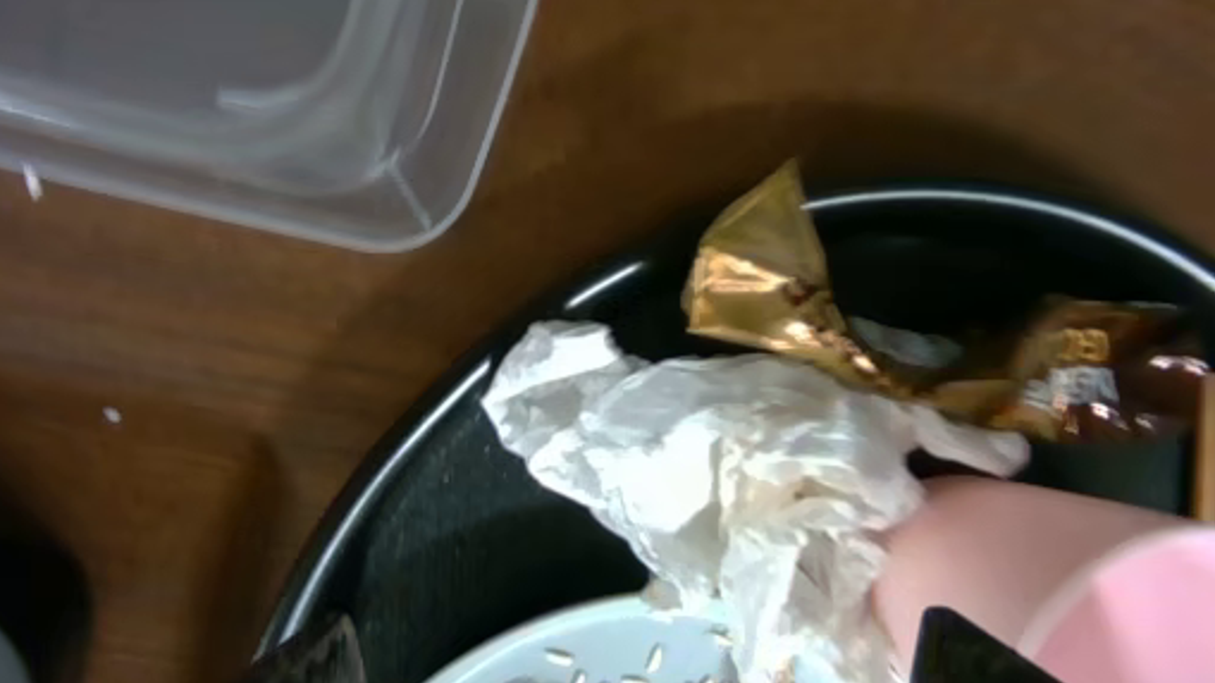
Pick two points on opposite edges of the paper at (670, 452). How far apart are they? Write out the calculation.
True size ≈ 10.4 cm
Edges: (507, 359), (878, 572)
Size in pixels = √((878 − 507)² + (572 − 359)²) = 428 px
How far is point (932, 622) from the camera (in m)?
0.090
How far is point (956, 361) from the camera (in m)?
0.199
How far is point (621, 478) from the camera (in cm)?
17.6
